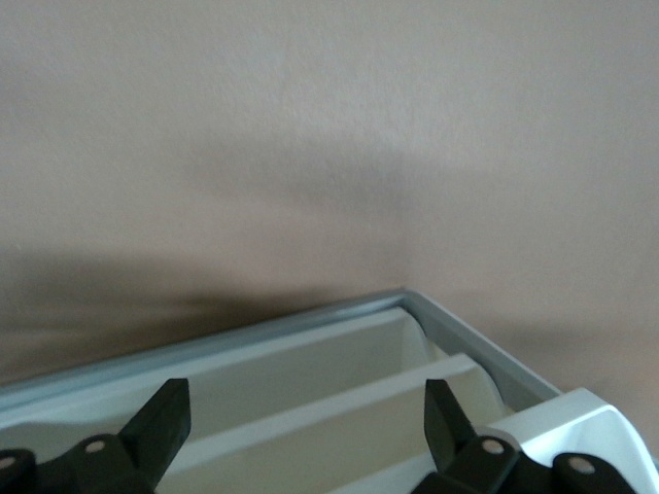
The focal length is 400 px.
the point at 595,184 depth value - 351 millimetres
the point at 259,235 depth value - 241 millimetres
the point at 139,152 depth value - 200 millimetres
